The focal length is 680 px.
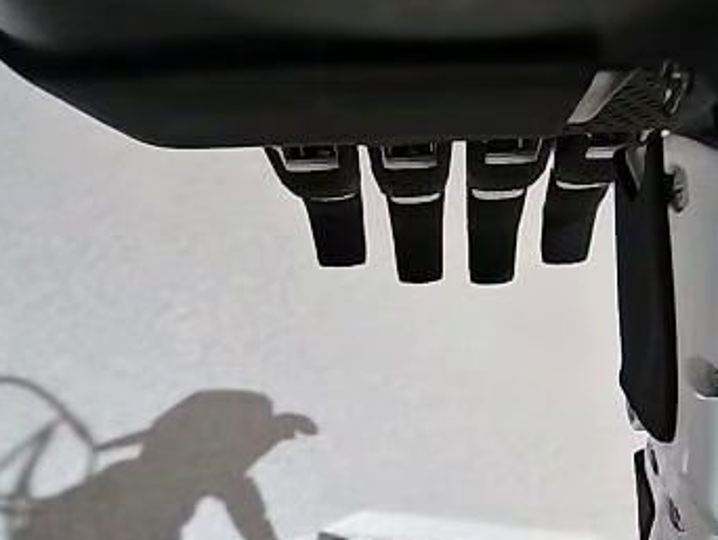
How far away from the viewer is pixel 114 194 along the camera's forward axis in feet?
2.329

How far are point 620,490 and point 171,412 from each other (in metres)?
0.477

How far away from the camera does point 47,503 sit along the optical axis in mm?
561

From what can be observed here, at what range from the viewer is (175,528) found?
0.578 meters

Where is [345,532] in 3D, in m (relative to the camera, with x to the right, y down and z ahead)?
(-0.012, 0.241, 0.616)

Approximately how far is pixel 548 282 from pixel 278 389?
14.29 inches

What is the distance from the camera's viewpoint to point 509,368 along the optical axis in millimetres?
745

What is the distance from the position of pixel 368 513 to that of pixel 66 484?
10.03 inches

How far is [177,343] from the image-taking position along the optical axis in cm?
65.8

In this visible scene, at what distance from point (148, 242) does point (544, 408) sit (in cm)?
44.8

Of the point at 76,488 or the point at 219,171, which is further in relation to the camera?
the point at 219,171

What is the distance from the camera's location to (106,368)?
24.68 inches

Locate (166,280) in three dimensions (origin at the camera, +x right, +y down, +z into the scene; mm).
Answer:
(-180, 12, 684)

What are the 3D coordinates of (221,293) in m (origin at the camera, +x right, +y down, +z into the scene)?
(-0.132, 0.024, 0.695)

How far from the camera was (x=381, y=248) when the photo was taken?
0.771 meters

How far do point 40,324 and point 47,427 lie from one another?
9.3 cm

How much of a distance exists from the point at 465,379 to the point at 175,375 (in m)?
0.293

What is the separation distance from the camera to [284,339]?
0.690 meters

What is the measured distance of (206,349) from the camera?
2.177 feet
